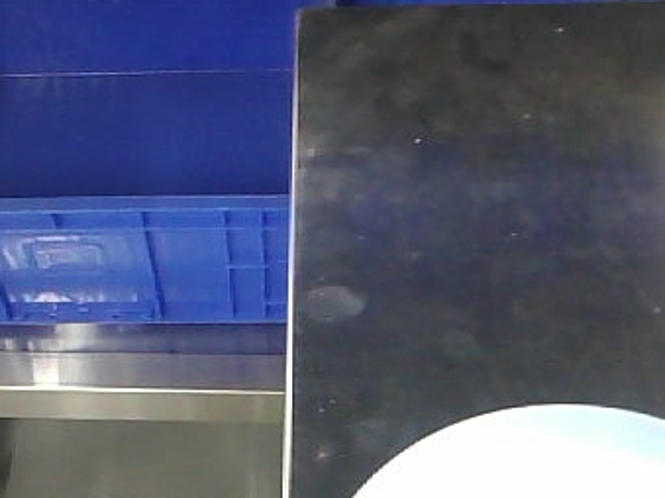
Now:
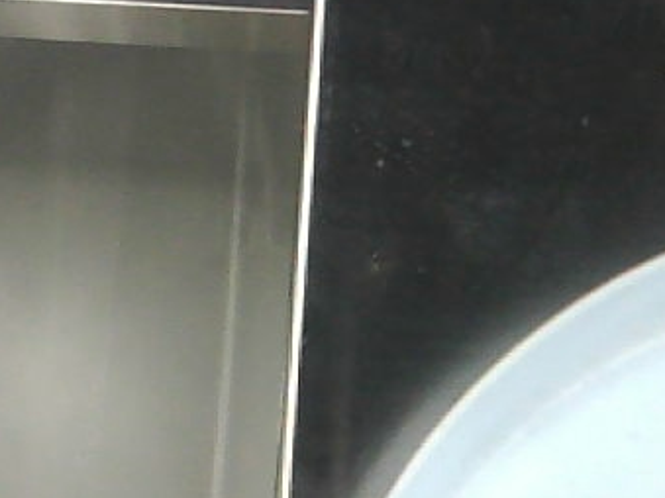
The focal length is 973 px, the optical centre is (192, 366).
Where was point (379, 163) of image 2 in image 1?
[321, 410]
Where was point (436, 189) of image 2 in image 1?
[347, 420]
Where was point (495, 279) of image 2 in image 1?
[377, 457]
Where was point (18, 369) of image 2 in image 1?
out of view
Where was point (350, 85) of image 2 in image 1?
[304, 378]
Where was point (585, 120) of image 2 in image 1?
[412, 389]
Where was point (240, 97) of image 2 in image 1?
[249, 472]
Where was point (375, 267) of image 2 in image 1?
[321, 454]
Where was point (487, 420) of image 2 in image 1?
out of view
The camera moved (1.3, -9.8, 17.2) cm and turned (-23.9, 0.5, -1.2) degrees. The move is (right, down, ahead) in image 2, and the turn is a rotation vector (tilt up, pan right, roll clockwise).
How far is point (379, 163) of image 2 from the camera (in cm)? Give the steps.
Match in image 1: (321, 410)
Lens distortion: small
Corrected for the turn = (321, 410) rotated by (23.9, -0.5, 1.2) degrees = (325, -10)
Shift in y = -10 - 163 = -173 px
Pixels from centre = -10 - 366 = -376 px
Depth = (focal length * move down - pixels from centre * move ahead) / shift = (973 * (-9.8) - (-376) * 17.2) / (-173) = (-9535.4 - (-6467.2)) / (-173) = -3068.2 / (-173) = 17.7 cm
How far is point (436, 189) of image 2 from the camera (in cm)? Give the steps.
Match in image 1: (347, 420)
Lens distortion: small
Corrected for the turn = (347, 420) rotated by (23.9, -0.5, 1.2) degrees = (351, 2)
Shift in y = 2 - 189 = -187 px
Pixels from centre = 2 - 366 = -364 px
Depth = (focal length * move down - pixels from centre * move ahead) / shift = (973 * (-9.8) - (-364) * 17.2) / (-187) = (-9535.4 - (-6260.8)) / (-187) = -3274.6 / (-187) = 17.5 cm
